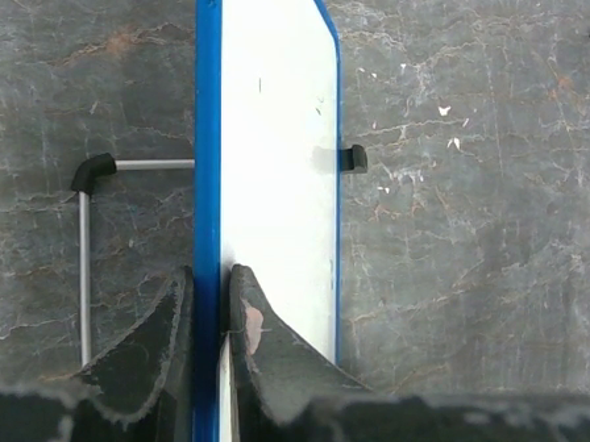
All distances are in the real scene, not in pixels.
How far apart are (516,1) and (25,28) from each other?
359 millimetres

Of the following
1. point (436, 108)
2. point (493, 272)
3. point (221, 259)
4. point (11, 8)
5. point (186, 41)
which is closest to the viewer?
point (221, 259)

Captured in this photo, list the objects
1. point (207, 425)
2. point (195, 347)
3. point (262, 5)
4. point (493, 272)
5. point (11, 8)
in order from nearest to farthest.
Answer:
1. point (207, 425)
2. point (195, 347)
3. point (262, 5)
4. point (11, 8)
5. point (493, 272)

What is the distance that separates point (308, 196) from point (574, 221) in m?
0.332

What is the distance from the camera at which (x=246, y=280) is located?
0.417ft

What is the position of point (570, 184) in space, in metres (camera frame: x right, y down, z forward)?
(0.220, -0.030, 0.491)

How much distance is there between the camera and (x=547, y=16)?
1.537 feet

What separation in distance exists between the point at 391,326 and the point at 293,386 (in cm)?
32.4

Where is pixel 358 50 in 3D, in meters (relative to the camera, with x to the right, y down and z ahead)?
(0.039, -0.109, 0.368)

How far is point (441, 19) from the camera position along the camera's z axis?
0.407 metres

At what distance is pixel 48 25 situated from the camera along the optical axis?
26.3 centimetres

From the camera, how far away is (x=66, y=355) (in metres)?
0.273

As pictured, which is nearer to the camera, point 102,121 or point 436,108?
point 102,121

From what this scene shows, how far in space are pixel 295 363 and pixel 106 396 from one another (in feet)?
0.095

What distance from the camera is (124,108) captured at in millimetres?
286

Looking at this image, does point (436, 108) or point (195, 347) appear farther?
point (436, 108)

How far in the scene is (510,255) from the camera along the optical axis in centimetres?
45.3

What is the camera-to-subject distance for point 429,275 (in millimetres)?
408

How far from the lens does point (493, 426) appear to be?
35mm

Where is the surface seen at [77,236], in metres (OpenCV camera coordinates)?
(-0.110, 0.008, 0.274)

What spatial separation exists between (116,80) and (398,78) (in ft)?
0.628

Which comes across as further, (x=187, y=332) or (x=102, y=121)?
(x=102, y=121)

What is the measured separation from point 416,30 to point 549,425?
391 millimetres
